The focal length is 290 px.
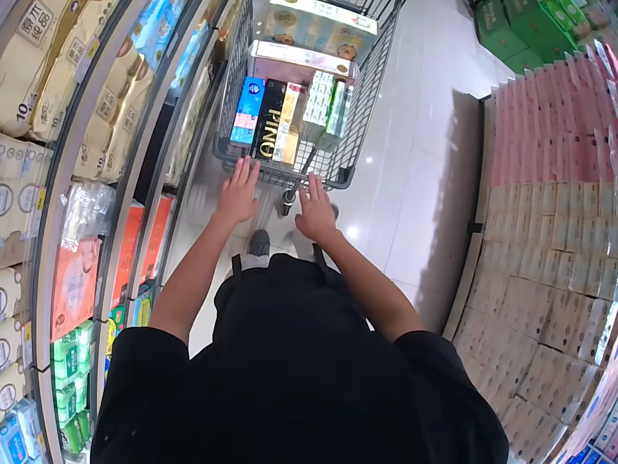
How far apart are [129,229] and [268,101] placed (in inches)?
25.12

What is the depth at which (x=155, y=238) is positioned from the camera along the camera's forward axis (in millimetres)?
1080

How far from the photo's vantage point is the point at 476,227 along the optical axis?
1.574 m

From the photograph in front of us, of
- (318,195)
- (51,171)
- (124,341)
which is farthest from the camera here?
(318,195)

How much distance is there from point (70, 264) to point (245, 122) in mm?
677

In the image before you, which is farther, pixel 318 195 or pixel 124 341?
pixel 318 195

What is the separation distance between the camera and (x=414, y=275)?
1.641 m

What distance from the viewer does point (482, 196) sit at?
1.555m

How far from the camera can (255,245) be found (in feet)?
4.561

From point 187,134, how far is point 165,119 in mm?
189

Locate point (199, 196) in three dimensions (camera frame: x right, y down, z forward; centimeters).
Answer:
(-53.0, -18.0, 135.4)

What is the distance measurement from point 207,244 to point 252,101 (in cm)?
60.6

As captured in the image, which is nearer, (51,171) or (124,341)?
(124,341)

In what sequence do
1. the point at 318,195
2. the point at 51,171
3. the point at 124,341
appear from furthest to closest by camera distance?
1. the point at 318,195
2. the point at 51,171
3. the point at 124,341

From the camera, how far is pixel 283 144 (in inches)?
35.85

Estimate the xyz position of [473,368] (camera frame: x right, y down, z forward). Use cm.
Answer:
(92.2, 70.0, 126.2)

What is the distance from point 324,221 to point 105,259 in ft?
2.017

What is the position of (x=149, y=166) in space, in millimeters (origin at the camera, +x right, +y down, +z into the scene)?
(-553, -242, 898)

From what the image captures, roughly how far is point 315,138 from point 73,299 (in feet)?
2.875

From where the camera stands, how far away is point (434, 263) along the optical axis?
64.03 inches

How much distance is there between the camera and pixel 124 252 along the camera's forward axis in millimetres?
827

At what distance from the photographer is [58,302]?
476mm
